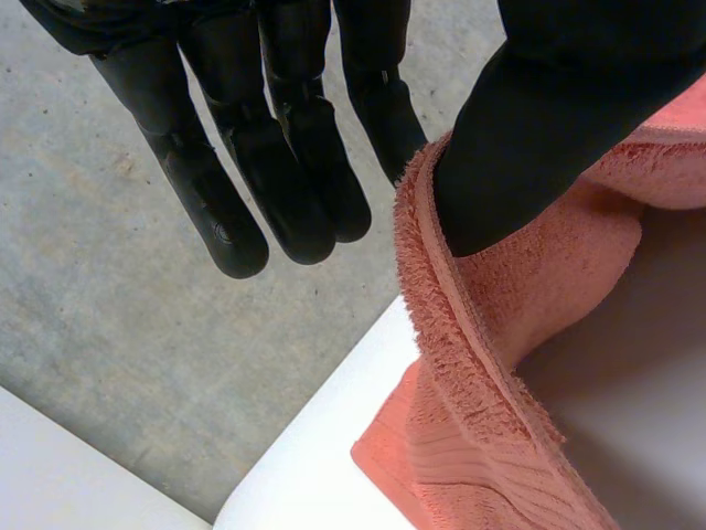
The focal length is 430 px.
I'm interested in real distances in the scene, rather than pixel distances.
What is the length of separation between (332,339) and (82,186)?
1.312 feet

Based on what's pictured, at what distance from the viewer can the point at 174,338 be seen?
1.982 feet

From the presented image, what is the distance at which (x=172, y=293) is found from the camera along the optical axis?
0.60m

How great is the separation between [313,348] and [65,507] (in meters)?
0.34

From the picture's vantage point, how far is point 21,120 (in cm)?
54.3

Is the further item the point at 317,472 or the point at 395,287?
the point at 395,287

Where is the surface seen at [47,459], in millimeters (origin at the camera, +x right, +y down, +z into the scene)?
(-360, 225, 505)

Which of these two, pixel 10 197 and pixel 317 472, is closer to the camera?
pixel 317 472

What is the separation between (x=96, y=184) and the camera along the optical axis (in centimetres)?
56.8

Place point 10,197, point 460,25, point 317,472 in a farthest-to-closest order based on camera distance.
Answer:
point 460,25, point 10,197, point 317,472

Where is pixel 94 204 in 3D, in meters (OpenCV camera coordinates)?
(-0.344, -0.085, 0.569)

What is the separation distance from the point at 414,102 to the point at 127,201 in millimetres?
434

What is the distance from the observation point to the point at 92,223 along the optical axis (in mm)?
570

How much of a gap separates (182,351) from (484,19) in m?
0.68

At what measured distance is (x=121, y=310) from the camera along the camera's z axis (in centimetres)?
58.6

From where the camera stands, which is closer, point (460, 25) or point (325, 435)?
point (325, 435)

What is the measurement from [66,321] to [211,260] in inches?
8.03

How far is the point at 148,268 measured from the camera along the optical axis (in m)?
0.59

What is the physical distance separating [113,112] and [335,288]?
383 millimetres

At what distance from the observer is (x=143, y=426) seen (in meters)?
0.60

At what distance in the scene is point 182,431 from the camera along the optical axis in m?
0.62

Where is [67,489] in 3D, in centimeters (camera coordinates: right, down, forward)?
(-32.6, 25.2, 48.8)

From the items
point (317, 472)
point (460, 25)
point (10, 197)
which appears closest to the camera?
point (317, 472)
